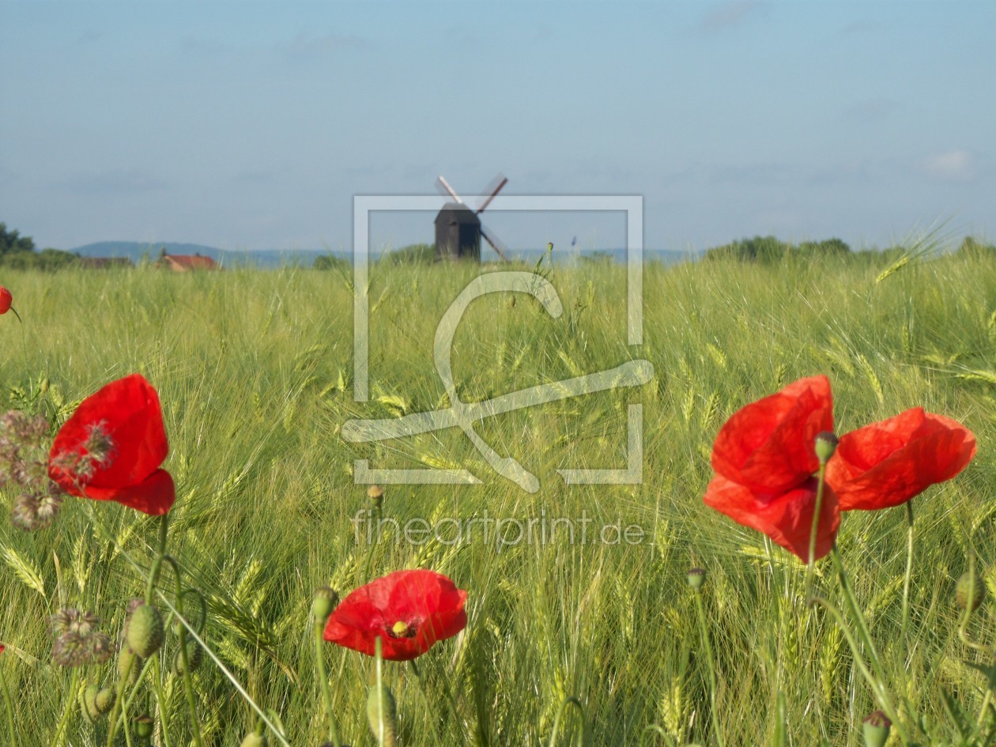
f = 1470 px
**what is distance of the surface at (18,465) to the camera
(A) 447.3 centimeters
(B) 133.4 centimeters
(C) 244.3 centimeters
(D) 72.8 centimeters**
(D) 72.8 centimeters

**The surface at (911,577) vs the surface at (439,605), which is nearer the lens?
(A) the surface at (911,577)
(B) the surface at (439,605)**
(B) the surface at (439,605)

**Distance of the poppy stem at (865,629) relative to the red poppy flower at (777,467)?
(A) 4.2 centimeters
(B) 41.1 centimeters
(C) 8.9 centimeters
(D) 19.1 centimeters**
(C) 8.9 centimeters

